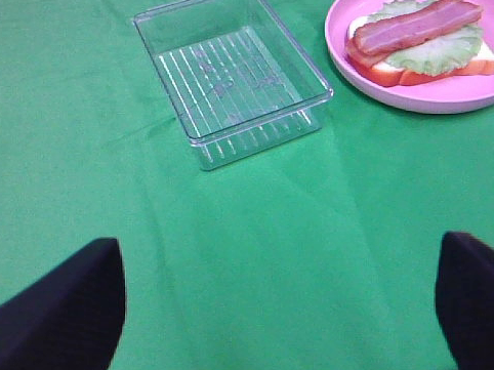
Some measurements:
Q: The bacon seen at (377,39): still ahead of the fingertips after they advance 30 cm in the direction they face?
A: Yes
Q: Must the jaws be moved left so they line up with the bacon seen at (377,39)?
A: No
